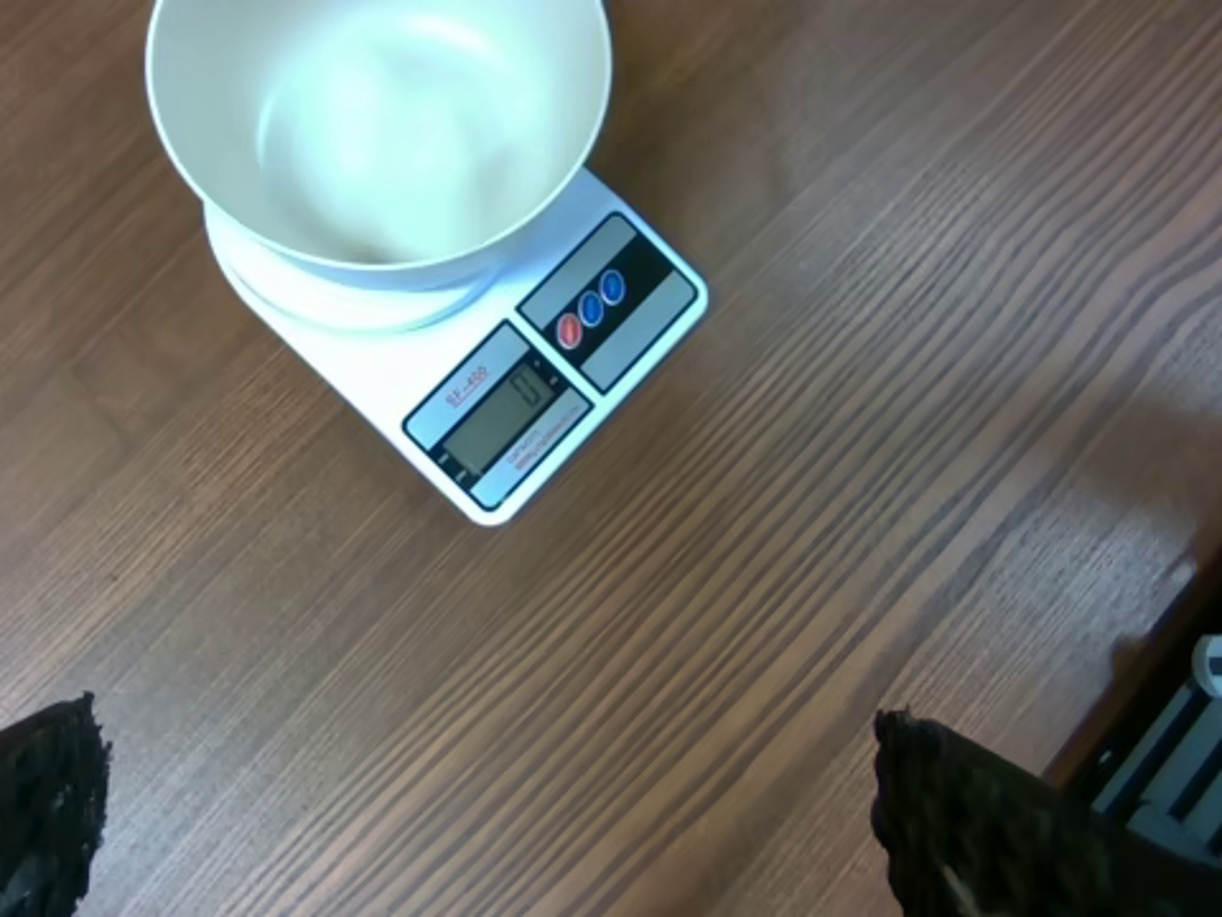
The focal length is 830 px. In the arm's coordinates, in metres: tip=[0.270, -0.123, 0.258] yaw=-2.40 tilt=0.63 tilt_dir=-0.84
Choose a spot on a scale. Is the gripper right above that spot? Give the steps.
Scale: at (484, 368)
Spot straight below the gripper: (498, 646)
Offset right in the image ≈ -0.007 m
Offset up in the image ≈ 0.119 m
Image right, in the arm's axes = (cos(yaw), sin(yaw)) = (cos(-2.40), sin(-2.40)) = (-0.737, -0.675)
Image up, in the arm's axes = (-sin(yaw), cos(yaw)) = (0.675, -0.737)
Move = offset right × image right + offset up × image up = -0.007 × (-0.737, -0.675) + 0.119 × (0.675, -0.737) = (0.085, -0.083) m
Goal = tip + move = (0.270, -0.123) + (0.085, -0.083) = (0.355, -0.206) m
Length of the move = √(0.085² + (-0.083)²) = 0.119 m
Lined up (within 0.02 m)? 0.119 ≥ 0.02, so no
